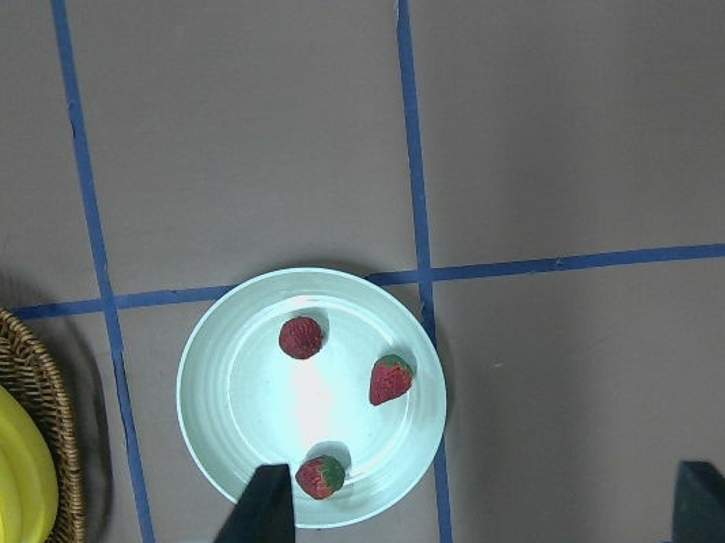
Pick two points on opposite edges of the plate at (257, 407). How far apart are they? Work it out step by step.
Actual size: about 19.7 cm
Edge pixels: (187, 345), (438, 446)
Size in pixels = sqrt((438 - 187)^2 + (446 - 345)^2) = 271 px
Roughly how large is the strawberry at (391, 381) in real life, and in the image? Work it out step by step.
Actual size: about 3.2 cm
Edge pixels: (391, 355), (391, 399)
Size in pixels = 399 - 355 = 44 px
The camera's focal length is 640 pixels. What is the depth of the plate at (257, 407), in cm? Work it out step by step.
Depth = focal length * actual size / size in pixels = 640 * 19.7 / 271 = 46.5 cm
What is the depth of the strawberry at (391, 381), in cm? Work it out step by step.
Depth = focal length * actual size / size in pixels = 640 * 3.2 / 44 = 46.5 cm
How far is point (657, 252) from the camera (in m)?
0.469
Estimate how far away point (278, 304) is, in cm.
46.5
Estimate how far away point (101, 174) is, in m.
0.458
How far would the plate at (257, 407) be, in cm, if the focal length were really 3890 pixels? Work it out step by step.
Depth = focal length * actual size / size in pixels = 3890 * 19.7 / 271 = 282.8 cm
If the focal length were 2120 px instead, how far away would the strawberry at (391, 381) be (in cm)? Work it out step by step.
Depth = focal length * actual size / size in pixels = 2120 * 3.2 / 44 = 154.2 cm
